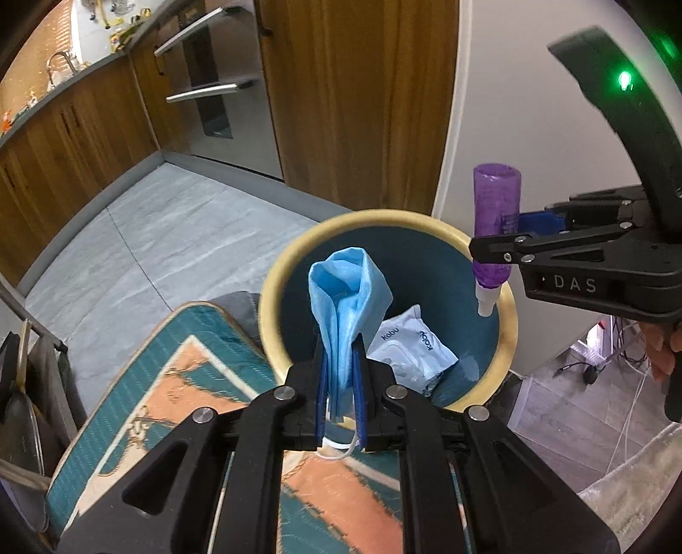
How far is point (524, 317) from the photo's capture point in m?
0.334

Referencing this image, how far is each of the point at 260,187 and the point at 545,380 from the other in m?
0.931

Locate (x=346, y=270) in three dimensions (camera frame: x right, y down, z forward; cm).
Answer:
(0.4, -0.4, 11.1)

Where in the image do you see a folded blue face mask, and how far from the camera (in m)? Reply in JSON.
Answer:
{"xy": [348, 294], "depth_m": 0.111}

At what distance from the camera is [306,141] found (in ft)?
1.694

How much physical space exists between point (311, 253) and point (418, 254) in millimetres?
143

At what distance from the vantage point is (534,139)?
0.178 meters

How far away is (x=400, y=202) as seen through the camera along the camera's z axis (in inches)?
19.16

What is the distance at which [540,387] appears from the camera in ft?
1.309

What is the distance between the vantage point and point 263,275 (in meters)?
0.615

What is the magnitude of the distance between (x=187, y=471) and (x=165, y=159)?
5.377 ft

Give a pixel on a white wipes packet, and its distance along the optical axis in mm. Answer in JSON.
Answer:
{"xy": [409, 345], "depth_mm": 341}

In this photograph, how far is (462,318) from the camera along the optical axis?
0.319 m

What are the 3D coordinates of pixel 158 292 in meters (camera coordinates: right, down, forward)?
(-0.492, 0.036, 0.597)

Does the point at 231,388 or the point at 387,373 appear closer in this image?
the point at 387,373

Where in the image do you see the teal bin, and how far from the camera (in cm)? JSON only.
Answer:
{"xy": [507, 328], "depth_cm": 21.4}

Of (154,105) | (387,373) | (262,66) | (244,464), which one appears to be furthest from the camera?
(154,105)

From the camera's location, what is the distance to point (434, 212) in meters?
0.329

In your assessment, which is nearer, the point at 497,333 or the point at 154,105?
the point at 497,333

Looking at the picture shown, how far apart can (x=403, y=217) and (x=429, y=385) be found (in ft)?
0.783
